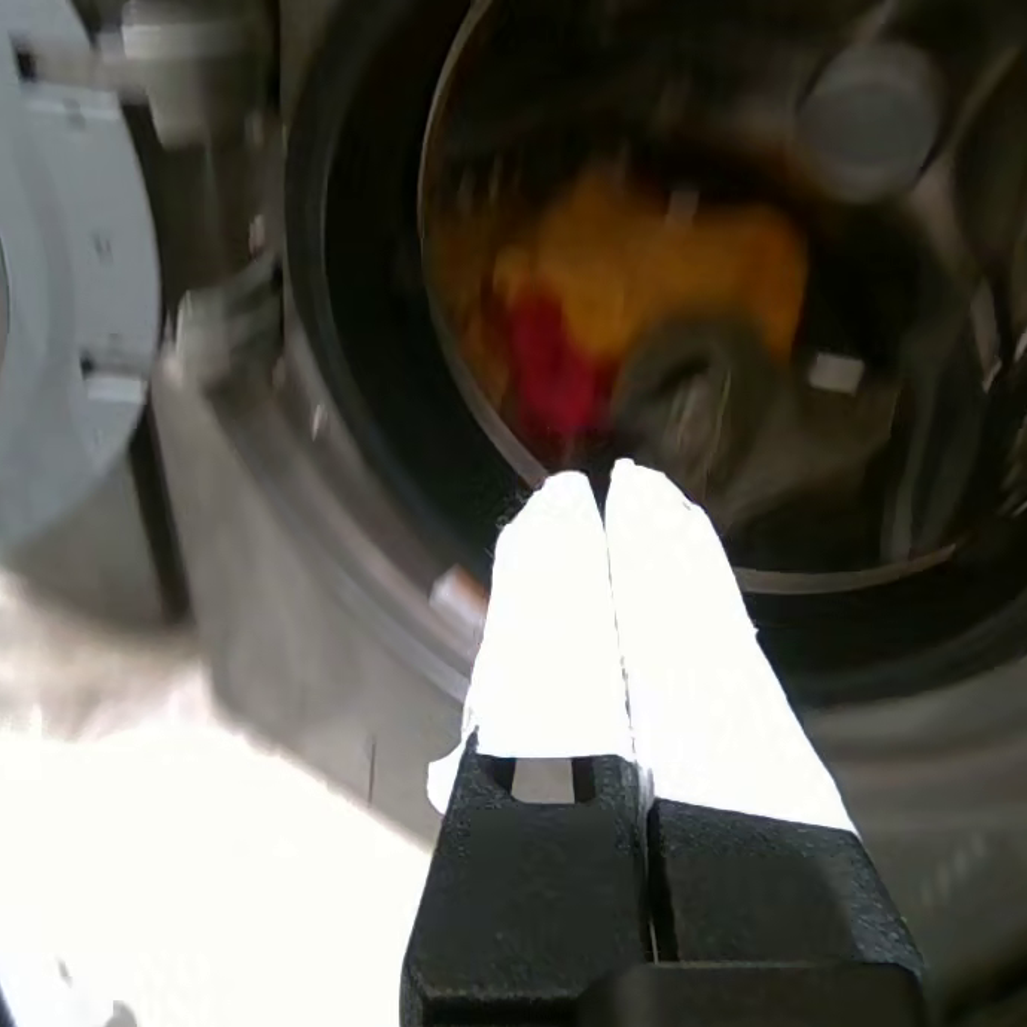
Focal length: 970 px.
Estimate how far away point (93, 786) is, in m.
0.871
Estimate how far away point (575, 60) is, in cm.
79.0
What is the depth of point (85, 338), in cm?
49.1
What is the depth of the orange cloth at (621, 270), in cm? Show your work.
Actual size ≈ 25.9 cm
Endpoints: (514, 245), (799, 313)
Size in pixels = √((799 - 514)² + (313 - 245)²) = 293 px
Distance from the camera = focal length × actual size / size in pixels = 970 × 25.9 / 293 = 85.7 cm
